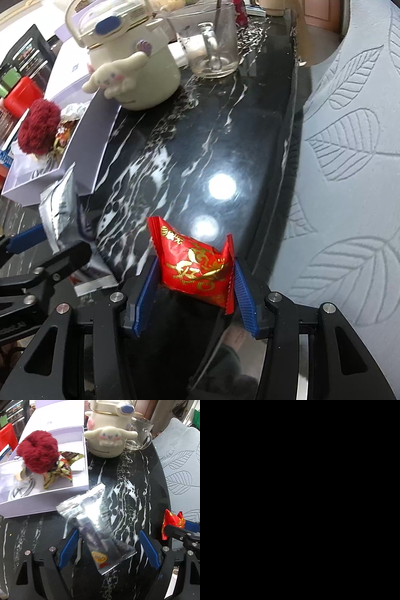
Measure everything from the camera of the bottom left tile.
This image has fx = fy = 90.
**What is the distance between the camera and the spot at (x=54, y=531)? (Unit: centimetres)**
14 centimetres

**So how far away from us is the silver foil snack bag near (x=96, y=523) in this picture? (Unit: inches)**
4 inches

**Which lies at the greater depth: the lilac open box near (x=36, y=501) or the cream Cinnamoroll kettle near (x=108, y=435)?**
The cream Cinnamoroll kettle

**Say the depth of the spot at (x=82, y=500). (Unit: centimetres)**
11 centimetres

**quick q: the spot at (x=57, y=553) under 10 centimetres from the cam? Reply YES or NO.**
YES

